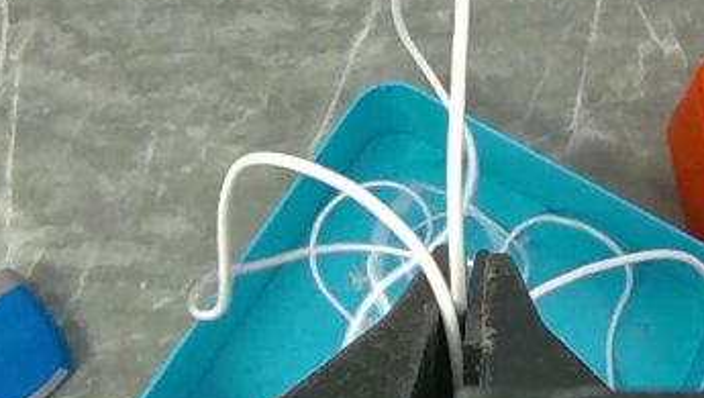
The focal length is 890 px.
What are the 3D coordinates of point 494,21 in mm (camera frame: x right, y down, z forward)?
(75, -93, 455)

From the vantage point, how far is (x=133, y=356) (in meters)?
0.411

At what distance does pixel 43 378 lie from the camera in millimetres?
392

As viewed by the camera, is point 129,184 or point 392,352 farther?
point 129,184

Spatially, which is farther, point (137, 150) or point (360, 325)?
point (137, 150)

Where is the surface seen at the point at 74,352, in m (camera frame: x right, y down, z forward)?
(-0.118, 0.066, 0.414)

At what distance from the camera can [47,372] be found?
0.393 metres

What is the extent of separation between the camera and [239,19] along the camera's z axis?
18.36 inches

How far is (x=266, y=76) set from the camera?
1.489 ft

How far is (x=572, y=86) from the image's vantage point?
17.27 inches

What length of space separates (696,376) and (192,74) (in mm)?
279

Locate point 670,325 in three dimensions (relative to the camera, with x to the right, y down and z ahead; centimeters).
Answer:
(14.4, 5.8, 38.7)

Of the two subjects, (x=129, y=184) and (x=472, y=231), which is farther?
(x=129, y=184)

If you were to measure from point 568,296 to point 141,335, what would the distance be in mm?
190

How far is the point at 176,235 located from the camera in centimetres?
42.9

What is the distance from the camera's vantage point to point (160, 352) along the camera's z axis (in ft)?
1.347

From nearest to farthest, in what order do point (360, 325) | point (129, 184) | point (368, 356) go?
point (368, 356) < point (360, 325) < point (129, 184)

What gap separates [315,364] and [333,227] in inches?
2.46

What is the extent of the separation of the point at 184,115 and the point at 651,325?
245mm

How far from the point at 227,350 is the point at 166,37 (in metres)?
0.164

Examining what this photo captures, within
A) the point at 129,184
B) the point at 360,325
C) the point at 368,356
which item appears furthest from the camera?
the point at 129,184

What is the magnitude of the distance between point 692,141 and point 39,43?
1.062 ft

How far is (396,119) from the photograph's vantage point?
41.5 cm
